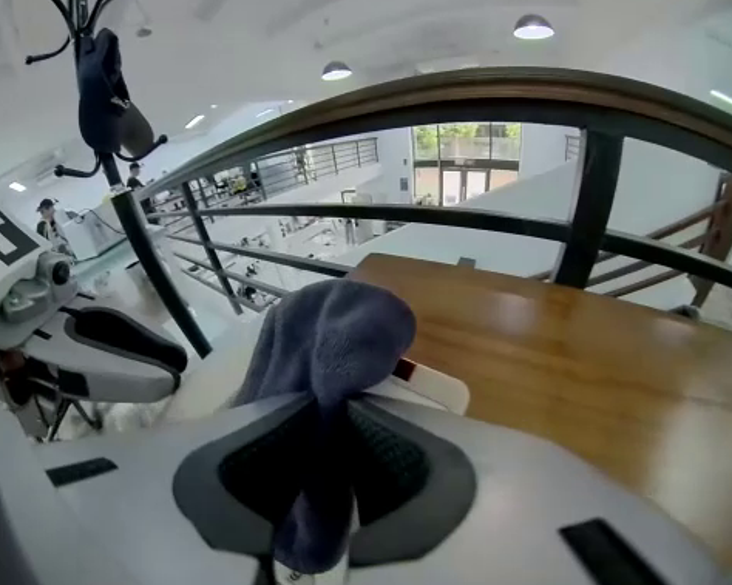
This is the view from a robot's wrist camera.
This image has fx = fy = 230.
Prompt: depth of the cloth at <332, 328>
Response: 11.5cm.

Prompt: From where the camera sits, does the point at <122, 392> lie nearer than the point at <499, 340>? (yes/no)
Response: Yes.

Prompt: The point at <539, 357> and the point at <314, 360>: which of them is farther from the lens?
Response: The point at <539, 357>.

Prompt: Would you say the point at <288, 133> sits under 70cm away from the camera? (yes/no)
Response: Yes.

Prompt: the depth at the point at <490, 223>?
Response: 37.4cm.

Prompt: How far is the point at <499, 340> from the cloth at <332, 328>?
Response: 21.4cm.

